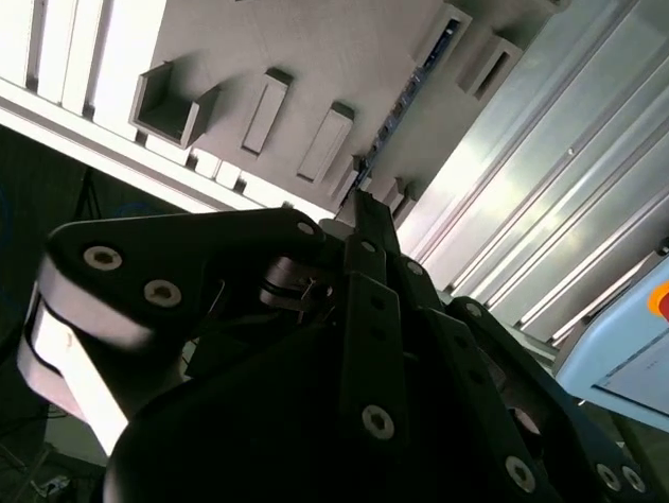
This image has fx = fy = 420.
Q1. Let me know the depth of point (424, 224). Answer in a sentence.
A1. It's about 0.334 meters away.

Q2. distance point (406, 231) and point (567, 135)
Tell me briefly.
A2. Best guess: 0.132 meters.

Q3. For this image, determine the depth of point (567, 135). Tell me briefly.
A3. Roughly 0.288 meters from the viewpoint.

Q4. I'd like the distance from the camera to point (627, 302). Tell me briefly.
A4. Maybe 0.316 meters.

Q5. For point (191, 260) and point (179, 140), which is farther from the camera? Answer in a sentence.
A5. Point (179, 140) is more distant.

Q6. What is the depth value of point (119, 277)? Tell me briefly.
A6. Depth: 0.074 meters.

